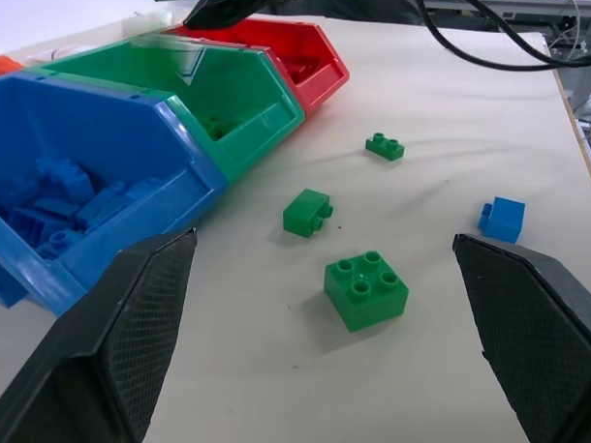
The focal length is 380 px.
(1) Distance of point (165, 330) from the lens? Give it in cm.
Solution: 7.9
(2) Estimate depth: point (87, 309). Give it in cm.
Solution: 6.3
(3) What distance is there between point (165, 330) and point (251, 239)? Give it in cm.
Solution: 16.6
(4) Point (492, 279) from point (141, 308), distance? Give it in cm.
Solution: 7.2
